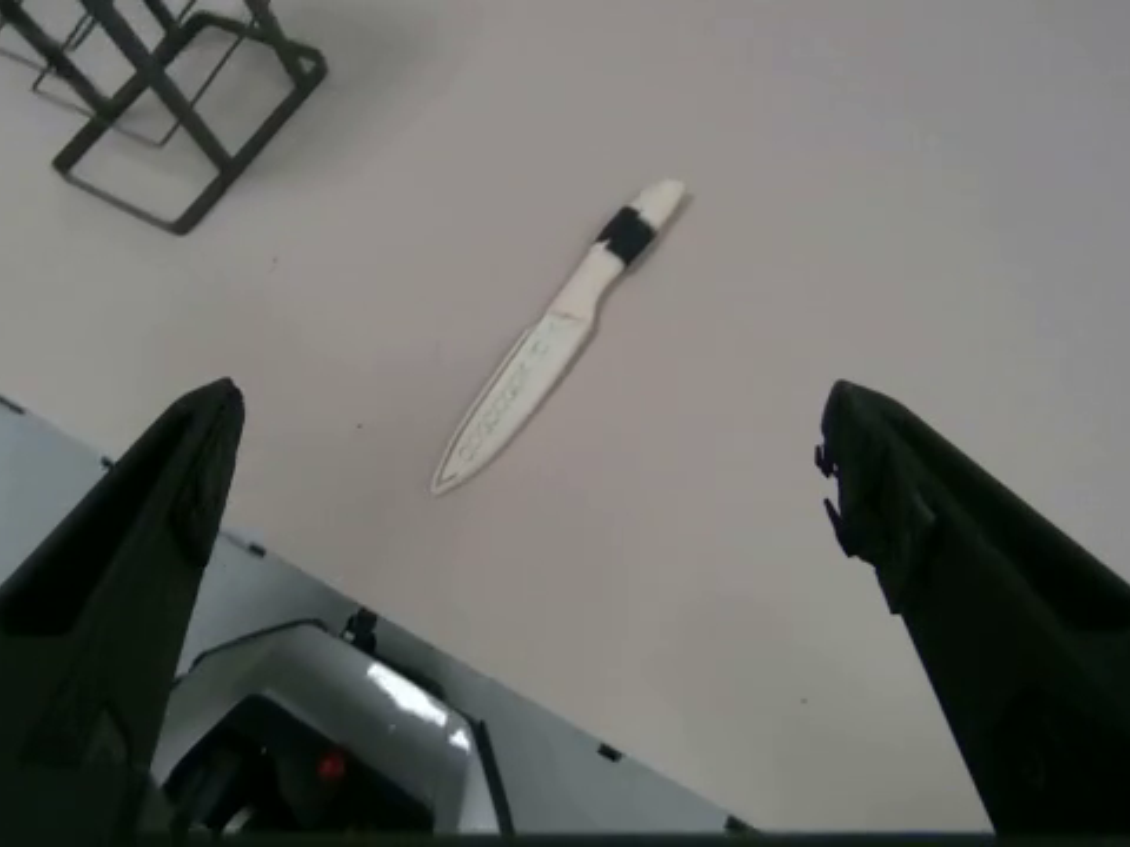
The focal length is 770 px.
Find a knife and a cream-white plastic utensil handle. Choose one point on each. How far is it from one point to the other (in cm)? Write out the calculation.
Knife: pixel (540, 361), depth ≈ 36.0 cm
Cream-white plastic utensil handle: pixel (639, 222), depth ≈ 37.4 cm
Gap in the image plane ≈ 8.5 cm
Depth gap = 37.4 - 36.0 = 1.4 cm
Distance = √(gap in the image plane² + depth gap²) = √(8.5² + 1.4²) = 8.6 cm
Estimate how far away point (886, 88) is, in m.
0.384
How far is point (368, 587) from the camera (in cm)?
33.8
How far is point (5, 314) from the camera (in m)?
0.442
